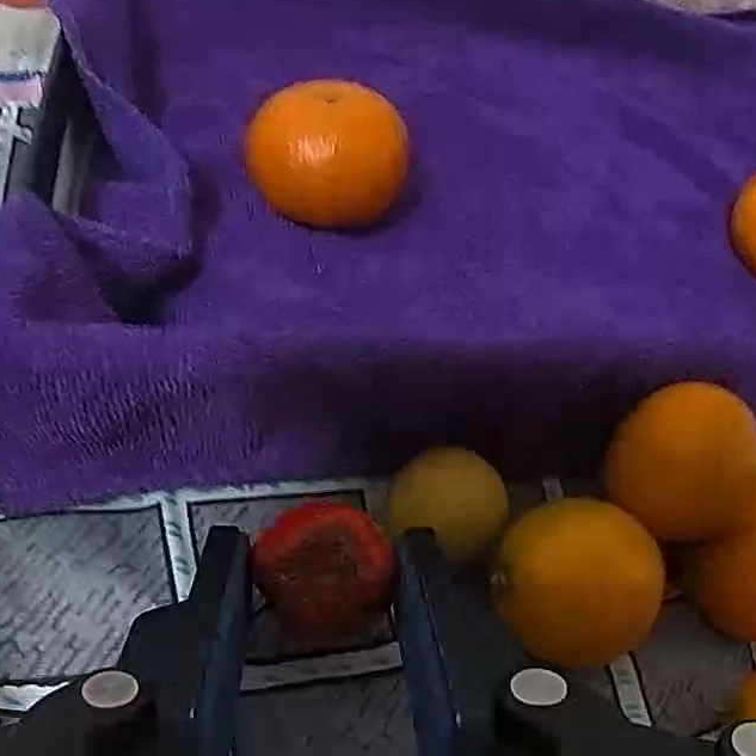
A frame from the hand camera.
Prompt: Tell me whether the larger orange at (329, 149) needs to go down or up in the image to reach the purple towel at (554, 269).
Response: Down

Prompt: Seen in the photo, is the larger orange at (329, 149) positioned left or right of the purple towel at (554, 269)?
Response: Left

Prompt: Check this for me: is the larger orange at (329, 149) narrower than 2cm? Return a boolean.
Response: False

